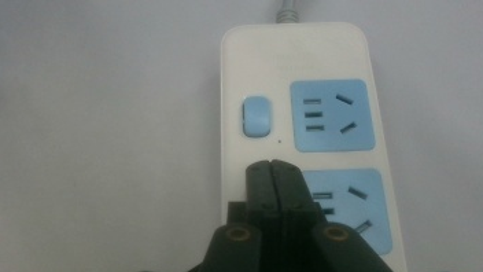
In reality, one of the blue sockets is thirty-four millimetres wide.
The physical width of the blue switch comes out to twelve millimetres.
